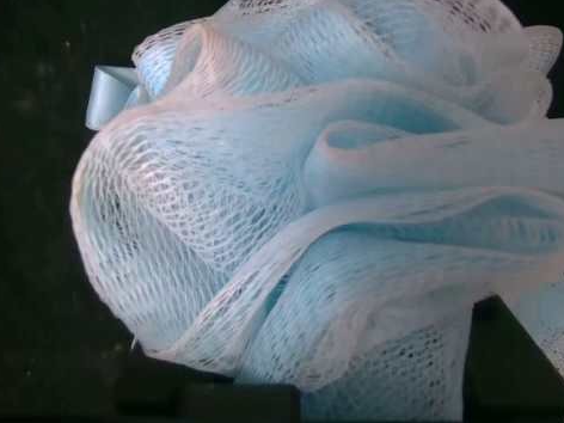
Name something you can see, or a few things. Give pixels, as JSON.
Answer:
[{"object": "pale-blue mesh bath pouf", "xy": [314, 210]}]

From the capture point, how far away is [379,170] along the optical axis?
7.6cm

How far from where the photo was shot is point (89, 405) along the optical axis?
0.507 ft

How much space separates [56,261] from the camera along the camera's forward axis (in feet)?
0.429

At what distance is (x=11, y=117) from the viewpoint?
11.3 centimetres

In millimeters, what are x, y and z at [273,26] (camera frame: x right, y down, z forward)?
(-2, -46, 98)

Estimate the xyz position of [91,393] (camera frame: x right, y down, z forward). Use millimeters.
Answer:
(-75, 72, 153)

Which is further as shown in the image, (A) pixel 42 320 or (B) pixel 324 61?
(A) pixel 42 320

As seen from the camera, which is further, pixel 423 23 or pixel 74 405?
pixel 74 405

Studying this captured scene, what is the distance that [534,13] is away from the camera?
11.4cm

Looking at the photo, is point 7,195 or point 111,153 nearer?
point 111,153

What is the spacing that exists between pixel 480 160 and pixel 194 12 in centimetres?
8.3

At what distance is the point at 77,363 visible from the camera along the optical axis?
14.7 cm

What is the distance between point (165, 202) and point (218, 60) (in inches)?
1.35

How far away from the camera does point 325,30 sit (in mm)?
94

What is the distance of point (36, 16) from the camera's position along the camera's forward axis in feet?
0.340

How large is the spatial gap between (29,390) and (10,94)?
0.366 ft
